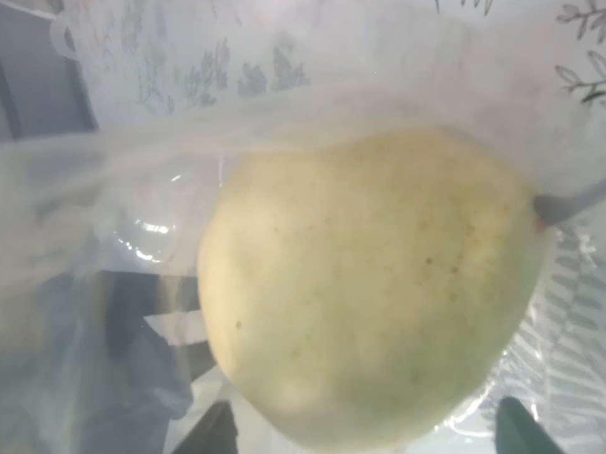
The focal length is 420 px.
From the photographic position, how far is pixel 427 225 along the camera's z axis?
0.087 meters

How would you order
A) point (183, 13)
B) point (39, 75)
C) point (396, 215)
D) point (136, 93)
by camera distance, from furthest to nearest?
point (39, 75) → point (136, 93) → point (183, 13) → point (396, 215)

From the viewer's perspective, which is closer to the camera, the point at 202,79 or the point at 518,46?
the point at 518,46

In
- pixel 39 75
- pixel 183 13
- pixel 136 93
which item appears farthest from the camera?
pixel 39 75

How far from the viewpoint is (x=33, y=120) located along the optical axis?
0.640 metres

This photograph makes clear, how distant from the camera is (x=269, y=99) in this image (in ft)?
0.650

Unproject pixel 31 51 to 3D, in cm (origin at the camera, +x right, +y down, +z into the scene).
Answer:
(-38.2, -23.8, 63.9)

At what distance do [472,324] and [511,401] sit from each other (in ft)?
0.130

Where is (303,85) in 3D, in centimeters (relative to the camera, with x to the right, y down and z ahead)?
(0.1, -5.5, 17.2)

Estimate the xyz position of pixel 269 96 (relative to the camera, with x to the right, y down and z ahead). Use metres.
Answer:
(-0.015, -0.058, 0.199)

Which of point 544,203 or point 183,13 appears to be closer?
point 544,203

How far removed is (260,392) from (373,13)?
106mm

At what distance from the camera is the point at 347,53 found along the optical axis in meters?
0.142

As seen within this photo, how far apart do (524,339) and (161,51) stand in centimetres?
29.6

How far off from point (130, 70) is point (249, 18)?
0.814 ft

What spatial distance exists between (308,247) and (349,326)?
0.018 metres

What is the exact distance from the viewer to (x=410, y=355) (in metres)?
0.089

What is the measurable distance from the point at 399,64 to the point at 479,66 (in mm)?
29

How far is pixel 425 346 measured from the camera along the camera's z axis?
0.089 m

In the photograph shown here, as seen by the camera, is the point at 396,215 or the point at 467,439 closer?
the point at 396,215

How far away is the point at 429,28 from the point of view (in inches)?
4.31

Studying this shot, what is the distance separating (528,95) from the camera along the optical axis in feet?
0.299

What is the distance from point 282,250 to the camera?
0.096 m
